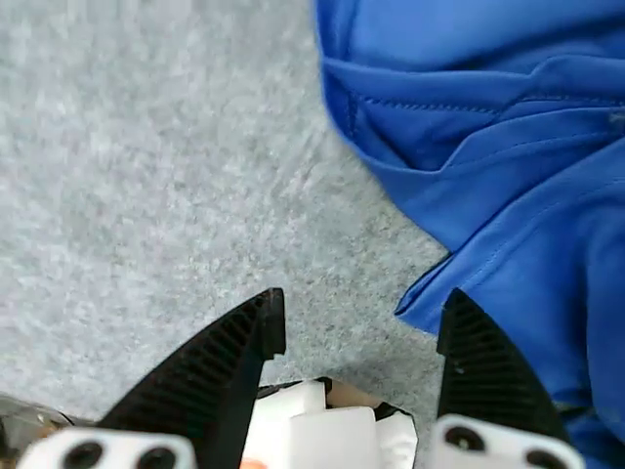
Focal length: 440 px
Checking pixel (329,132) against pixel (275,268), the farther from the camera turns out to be pixel (275,268).
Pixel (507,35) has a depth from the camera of 14.8 centimeters.
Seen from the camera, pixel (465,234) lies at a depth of 18.5 centimeters.
